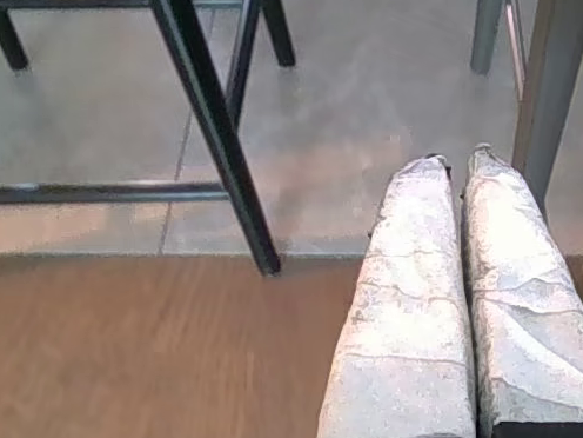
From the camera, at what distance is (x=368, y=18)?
3.692ft

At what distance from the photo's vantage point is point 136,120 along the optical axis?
3.279 ft

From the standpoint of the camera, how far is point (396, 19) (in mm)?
1112

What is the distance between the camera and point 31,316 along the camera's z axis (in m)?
0.834

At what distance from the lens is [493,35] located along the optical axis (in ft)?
3.250

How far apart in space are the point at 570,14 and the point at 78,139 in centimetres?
64.8

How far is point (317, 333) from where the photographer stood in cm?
78.7

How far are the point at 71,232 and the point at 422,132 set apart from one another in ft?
1.440

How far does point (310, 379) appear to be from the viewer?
0.762 m

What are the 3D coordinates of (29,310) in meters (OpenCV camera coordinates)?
(-0.270, 0.096, 0.839)

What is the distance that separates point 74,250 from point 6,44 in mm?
359

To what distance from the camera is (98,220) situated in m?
0.916

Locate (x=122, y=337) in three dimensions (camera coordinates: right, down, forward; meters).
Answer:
(-0.169, 0.121, 0.807)

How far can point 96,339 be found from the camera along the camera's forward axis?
809mm

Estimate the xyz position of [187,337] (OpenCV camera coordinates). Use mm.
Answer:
(-103, 121, 798)
